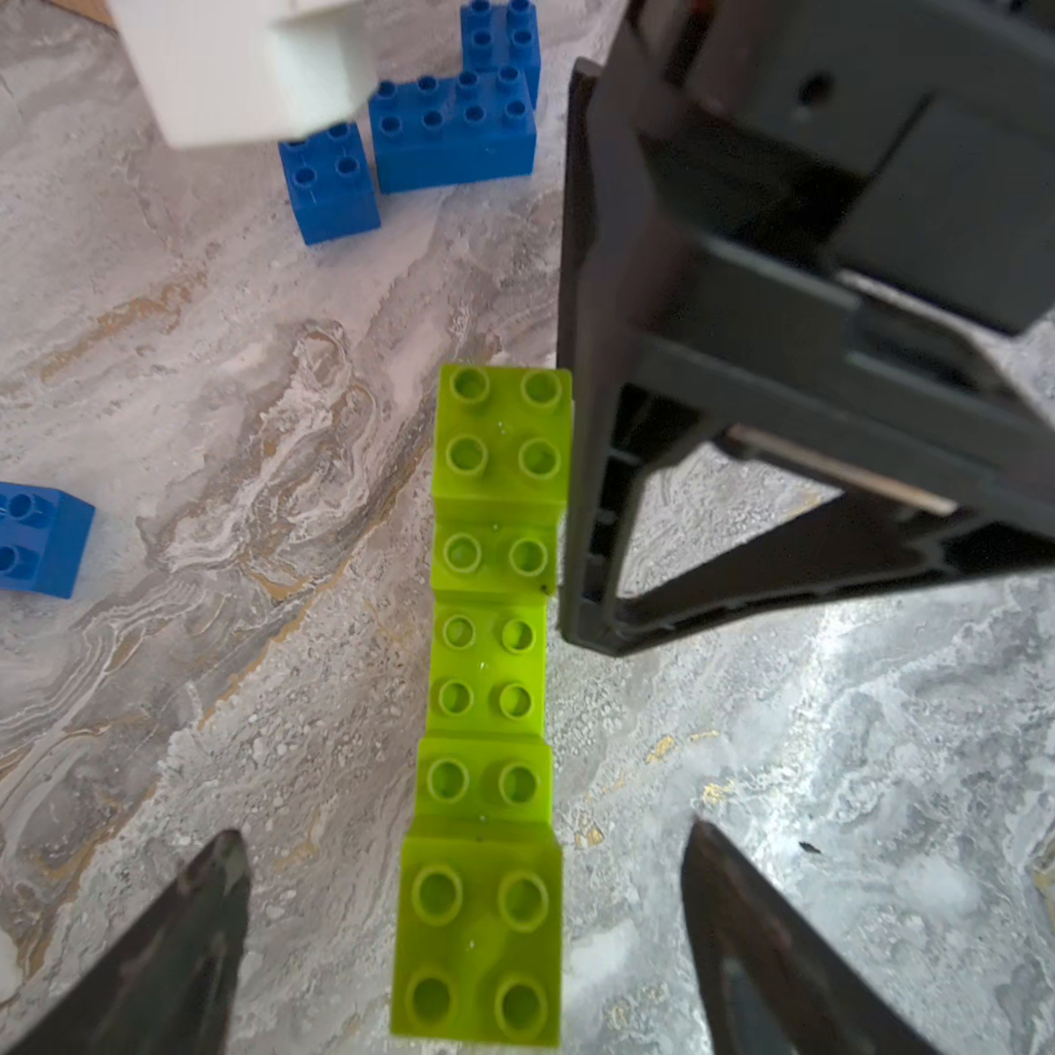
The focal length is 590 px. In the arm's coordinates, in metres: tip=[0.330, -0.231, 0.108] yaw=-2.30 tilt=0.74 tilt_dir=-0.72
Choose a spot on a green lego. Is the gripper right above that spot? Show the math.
Green lego: at (493, 685)
Where the gripper would land: (469, 821)
Error right in the image ~ 0.006 m
Error up in the image ~ 0.025 m
Image right, in the arm's axes = (cos(yaw), sin(yaw)) = (cos(-2.30), sin(-2.30)) = (-0.666, -0.746)
Image up, in the arm's axes = (-sin(yaw), cos(yaw)) = (0.746, -0.666)
Move = error right * image right + error up * image up = 0.006 * (-0.666, -0.746) + 0.025 * (0.746, -0.666) = (0.015, -0.021) m
Goal = tip + move = (0.330, -0.231) + (0.015, -0.021) = (0.345, -0.252) m
Distance to move = sqrt(0.015**2 + (-0.021)**2) = 0.026 m
Lined up (within 0.02 m)? 0.026 >= 0.02, so no
